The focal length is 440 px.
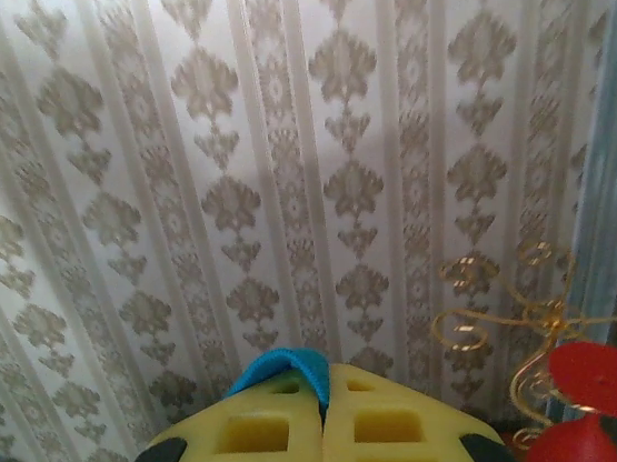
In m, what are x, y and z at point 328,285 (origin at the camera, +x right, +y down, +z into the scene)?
(0.026, 0.069, 0.552)

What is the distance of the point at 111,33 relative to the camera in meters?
0.41

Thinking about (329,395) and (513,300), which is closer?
(329,395)

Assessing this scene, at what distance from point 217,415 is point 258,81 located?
41.1 cm

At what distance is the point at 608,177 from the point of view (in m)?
0.47

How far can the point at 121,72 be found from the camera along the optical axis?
431 mm

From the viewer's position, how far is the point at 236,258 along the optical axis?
0.53 metres

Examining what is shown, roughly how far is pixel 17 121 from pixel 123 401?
0.41 metres

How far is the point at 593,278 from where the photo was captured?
523mm

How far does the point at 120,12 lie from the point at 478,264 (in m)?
0.48

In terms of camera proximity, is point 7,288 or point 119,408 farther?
point 119,408

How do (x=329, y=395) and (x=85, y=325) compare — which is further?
(x=85, y=325)

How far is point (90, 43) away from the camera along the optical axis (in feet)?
1.37

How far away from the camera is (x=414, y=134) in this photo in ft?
1.53

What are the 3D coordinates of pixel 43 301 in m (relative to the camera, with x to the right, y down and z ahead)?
(-0.336, 0.089, 0.554)

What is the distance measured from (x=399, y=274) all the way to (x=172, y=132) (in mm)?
316

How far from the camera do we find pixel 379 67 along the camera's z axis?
17.04 inches
